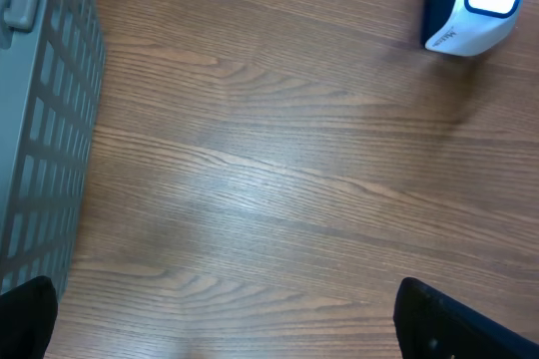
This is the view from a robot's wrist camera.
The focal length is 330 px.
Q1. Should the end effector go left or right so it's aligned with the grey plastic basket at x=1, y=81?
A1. left

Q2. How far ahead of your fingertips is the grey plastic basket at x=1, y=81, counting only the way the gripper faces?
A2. 4.2 in

